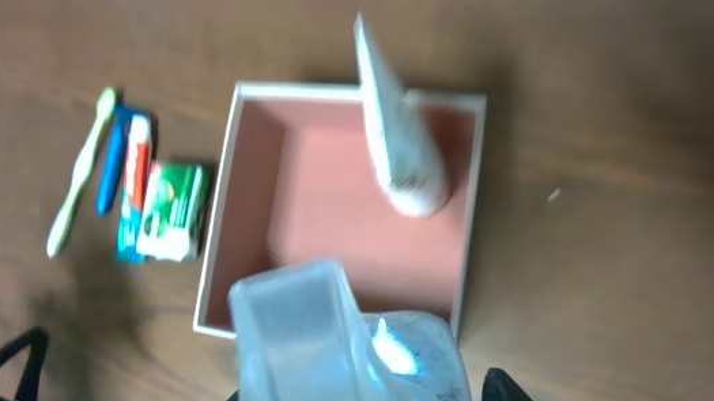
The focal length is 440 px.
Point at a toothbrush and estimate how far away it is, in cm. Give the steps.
Pixel: (83, 165)
Opposite edges: (50, 257), (112, 88)
Size in the image = sqrt((112 - 50)**2 + (257 - 88)**2) = 180 px
Real size ~ 19.2 cm
Depth = focal length * real size / size in the image = 440 * 19.2 / 180 = 46.9 cm
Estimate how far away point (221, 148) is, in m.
0.443
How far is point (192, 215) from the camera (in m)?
0.413
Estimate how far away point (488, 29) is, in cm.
40.1
